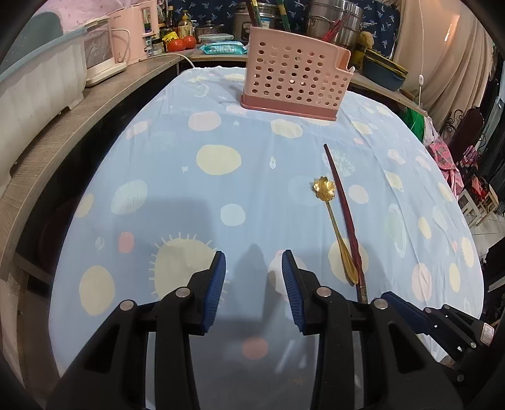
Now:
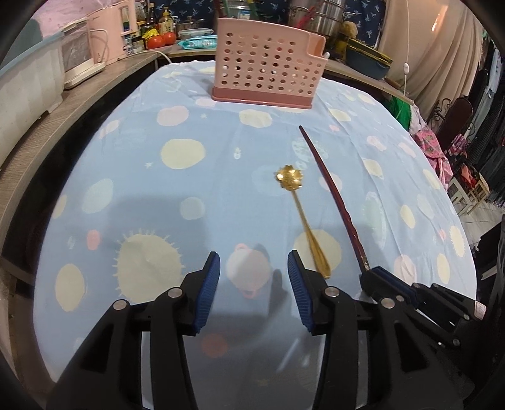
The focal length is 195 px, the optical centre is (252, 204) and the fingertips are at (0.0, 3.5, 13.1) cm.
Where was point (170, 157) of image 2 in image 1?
[206, 162]
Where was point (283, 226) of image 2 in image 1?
[319, 235]
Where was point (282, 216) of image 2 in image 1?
[317, 225]
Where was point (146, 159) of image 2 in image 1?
[182, 163]
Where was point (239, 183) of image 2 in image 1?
[276, 192]
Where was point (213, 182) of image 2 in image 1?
[251, 189]
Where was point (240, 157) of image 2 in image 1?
[276, 166]
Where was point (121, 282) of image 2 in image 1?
[157, 286]
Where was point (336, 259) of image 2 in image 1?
[364, 266]
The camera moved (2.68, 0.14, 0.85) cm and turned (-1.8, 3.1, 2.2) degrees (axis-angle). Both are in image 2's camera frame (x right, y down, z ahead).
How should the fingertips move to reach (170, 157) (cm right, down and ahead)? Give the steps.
Same point in image 1: (206, 162)
Lens distortion: too large to triangulate
Depth ≈ 20.4 cm
Right of the camera ≈ -9.5 cm
Down from the camera ≈ -5.4 cm
From the fingertips = (right, down, depth) - fingertips = (-9.5, -5.4, 20.4) - (0.0, 3.5, 13.1) = (-9.5, -8.9, 7.3) cm
If I closed now, would that point be between the fingertips? no
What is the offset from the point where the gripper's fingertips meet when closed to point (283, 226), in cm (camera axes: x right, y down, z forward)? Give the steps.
Same point in image 1: (319, 235)
Lens distortion: too large to triangulate
Depth ≈ 17.3 cm
Right of the camera = (x - centre x) * depth / focal length = (283 - 252) * 17.3 / 195 = 2.8 cm
Down from the camera = (y - centre y) * depth / focal length = (226 - 204) * 17.3 / 195 = 2.0 cm
From the fingertips = (right, down, depth) - fingertips = (2.8, 2.0, 17.3) - (0.0, 3.5, 13.1) = (2.8, -1.5, 4.2) cm
If I closed now, would that point be between the fingertips? no
